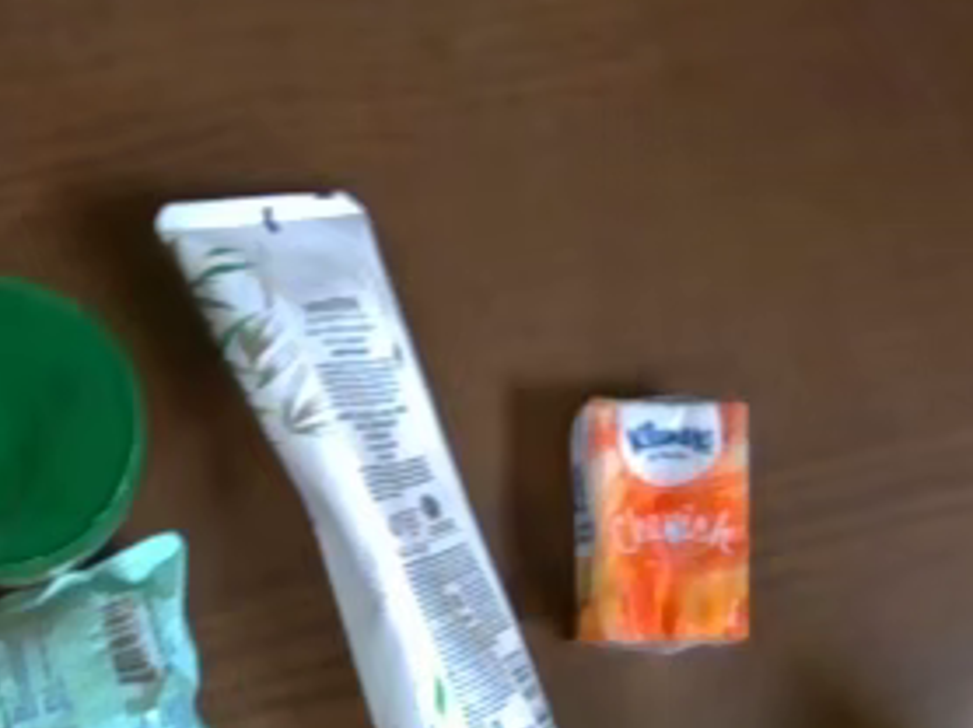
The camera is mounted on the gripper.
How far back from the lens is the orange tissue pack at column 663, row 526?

35 centimetres from the camera.

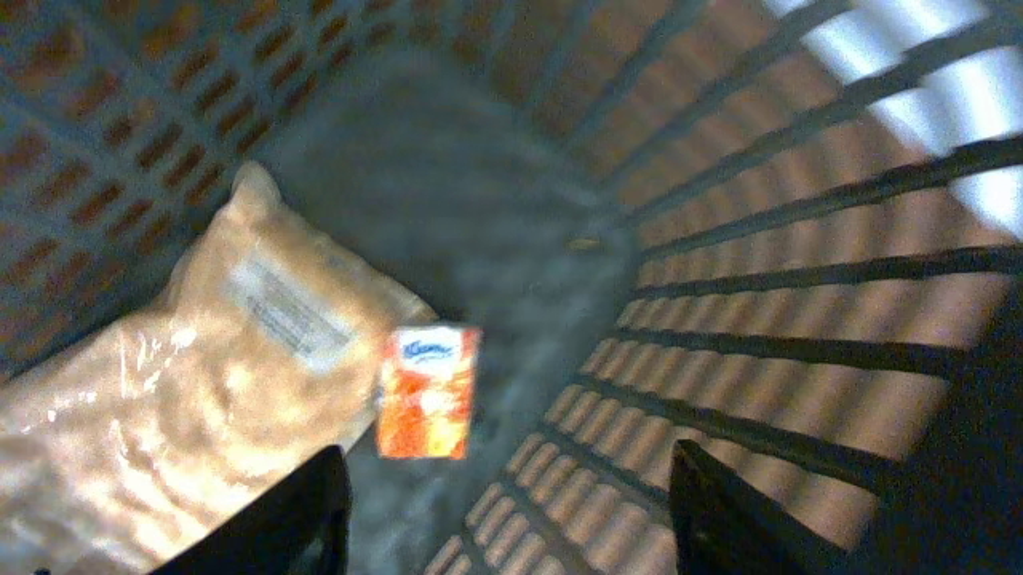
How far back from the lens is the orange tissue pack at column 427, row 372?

28 centimetres from the camera.

